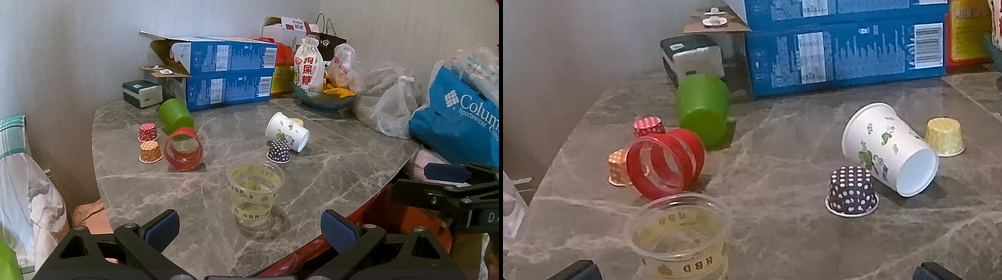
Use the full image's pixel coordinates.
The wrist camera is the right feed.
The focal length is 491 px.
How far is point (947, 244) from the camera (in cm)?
36.7
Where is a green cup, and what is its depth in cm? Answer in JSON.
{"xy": [703, 103], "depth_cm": 57.2}
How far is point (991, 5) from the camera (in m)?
0.601
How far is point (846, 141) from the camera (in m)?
0.466
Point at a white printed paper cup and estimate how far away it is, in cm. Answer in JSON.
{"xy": [890, 147], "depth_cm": 42.5}
